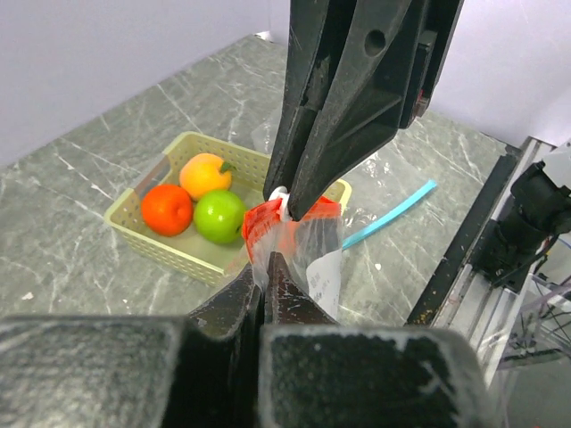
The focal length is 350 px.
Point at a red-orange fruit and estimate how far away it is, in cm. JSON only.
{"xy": [167, 209], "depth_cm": 50.2}
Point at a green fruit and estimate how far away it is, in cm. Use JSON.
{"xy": [219, 216], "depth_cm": 49.5}
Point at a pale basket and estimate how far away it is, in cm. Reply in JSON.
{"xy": [161, 245], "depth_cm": 44.3}
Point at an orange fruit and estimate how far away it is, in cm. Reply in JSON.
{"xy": [204, 173], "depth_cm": 53.3}
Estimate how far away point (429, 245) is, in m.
0.557
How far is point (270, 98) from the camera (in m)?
0.781
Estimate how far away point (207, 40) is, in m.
0.850
